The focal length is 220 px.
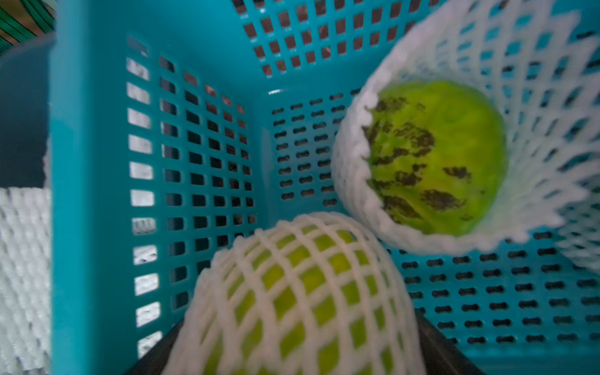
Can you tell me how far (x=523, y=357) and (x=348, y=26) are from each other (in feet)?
0.665

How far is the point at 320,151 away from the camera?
16.0 centimetres

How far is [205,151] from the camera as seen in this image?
0.118 metres

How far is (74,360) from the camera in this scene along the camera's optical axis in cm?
6.3

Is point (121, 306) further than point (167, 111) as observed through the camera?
No

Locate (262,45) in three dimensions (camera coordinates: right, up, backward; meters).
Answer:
(-0.023, 0.081, -0.136)

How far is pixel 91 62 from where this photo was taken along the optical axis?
0.078m

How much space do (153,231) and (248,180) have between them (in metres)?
0.069

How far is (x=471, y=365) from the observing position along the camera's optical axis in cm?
6.1

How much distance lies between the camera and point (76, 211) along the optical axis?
0.225ft

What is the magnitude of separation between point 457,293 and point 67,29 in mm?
217

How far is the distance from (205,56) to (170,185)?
75 mm

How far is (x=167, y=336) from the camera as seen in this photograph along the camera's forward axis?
73 millimetres

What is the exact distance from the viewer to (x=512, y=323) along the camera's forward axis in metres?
0.125

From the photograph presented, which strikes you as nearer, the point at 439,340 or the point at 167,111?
the point at 439,340

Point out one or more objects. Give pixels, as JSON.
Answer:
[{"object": "netted custard apple", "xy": [294, 282]}]

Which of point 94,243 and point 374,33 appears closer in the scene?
point 94,243

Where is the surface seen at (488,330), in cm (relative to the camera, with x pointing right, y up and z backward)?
(11.1, -7.8, -12.6)
